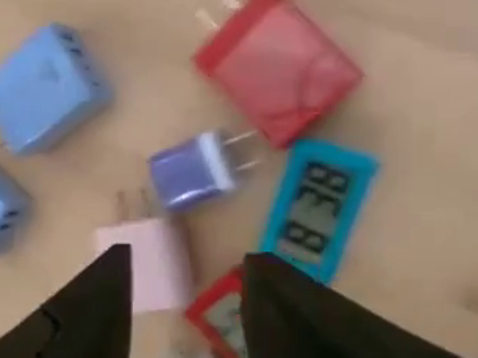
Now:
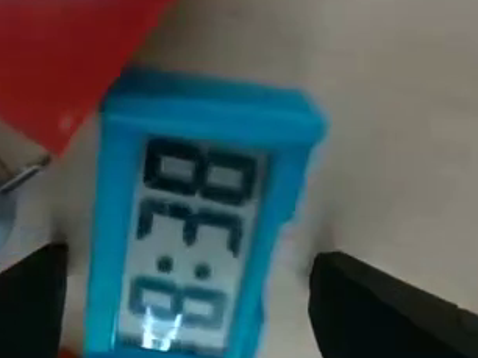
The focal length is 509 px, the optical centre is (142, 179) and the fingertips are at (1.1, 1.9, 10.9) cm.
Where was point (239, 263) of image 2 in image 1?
[336, 222]
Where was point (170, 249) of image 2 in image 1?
[308, 208]
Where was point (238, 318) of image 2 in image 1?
[331, 249]
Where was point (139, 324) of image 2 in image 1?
[286, 241]
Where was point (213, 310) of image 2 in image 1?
[320, 243]
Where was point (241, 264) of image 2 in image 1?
[337, 222]
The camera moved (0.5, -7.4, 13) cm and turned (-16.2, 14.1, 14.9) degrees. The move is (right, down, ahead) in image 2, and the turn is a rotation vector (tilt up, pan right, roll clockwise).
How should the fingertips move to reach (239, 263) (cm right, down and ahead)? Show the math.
In image 1: (336, 222)
Lens distortion: small
With the camera's turn undone = (336, 222) rotated by (16.2, -14.1, -14.9) degrees = (192, 45)
Shift in y = 45 - 263 = -218 px
Pixels from centre = 45 - 179 = -134 px
Depth = (focal length * move down - pixels from centre * move ahead) / shift = (509 * (-7.4) - (-134) * 13) / (-218) = (-3766.6 - (-1742)) / (-218) = -2024.6 / (-218) = 9.3 cm
Right of the camera = (x - centre x) * depth / focal length = (239 - 142) * 9.3 / 509 = 1.8 cm
Down from the camera = (y - centre y) * depth / focal length = (263 - 179) * 9.3 / 509 = 1.5 cm
From the fingertips = (right, down, depth) - fingertips = (1.8, 1.5, 9.3) - (1.1, 1.9, 10.9) = (0.7, -0.4, -1.6) cm
Between the fingers? yes
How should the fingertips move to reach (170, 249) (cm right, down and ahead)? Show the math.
In image 1: (308, 208)
Lens distortion: small
With the camera's turn undone = (308, 208) rotated by (16.2, -14.1, -14.9) degrees = (164, 38)
Shift in y = 38 - 249 = -211 px
Pixels from centre = 38 - 179 = -141 px
Depth = (focal length * move down - pixels from centre * move ahead) / shift = (509 * (-7.4) - (-141) * 13) / (-211) = (-3766.6 - (-1833)) / (-211) = -1933.6 / (-211) = 9.2 cm
Right of the camera = (x - centre x) * depth / focal length = (170 - 142) * 9.2 / 509 = 0.5 cm
Down from the camera = (y - centre y) * depth / focal length = (249 - 179) * 9.2 / 509 = 1.3 cm
From the fingertips = (right, down, depth) - fingertips = (0.5, 1.3, 9.2) - (1.1, 1.9, 10.9) = (-0.6, -0.6, -1.7) cm
Between the fingers? maybe
